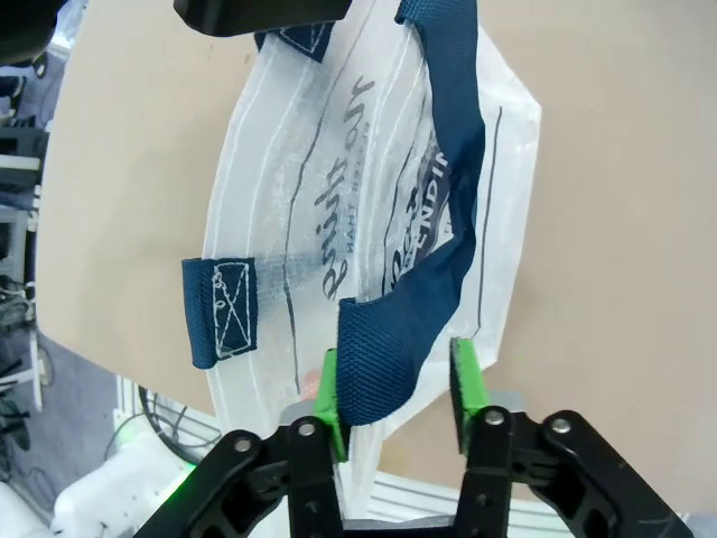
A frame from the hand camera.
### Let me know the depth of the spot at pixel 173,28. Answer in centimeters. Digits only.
42.4

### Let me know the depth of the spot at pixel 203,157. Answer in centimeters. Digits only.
40.9

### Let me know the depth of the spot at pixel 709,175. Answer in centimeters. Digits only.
29.1

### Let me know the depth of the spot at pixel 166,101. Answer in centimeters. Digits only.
42.2

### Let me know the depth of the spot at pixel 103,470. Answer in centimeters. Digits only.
48.1

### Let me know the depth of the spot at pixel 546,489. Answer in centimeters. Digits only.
9.3

